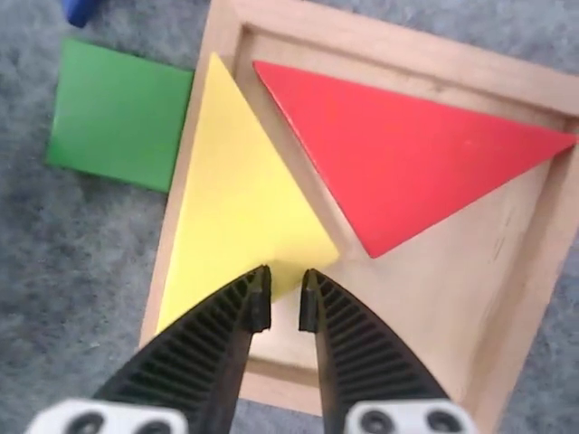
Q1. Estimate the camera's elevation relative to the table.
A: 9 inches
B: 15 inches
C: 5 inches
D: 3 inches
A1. C

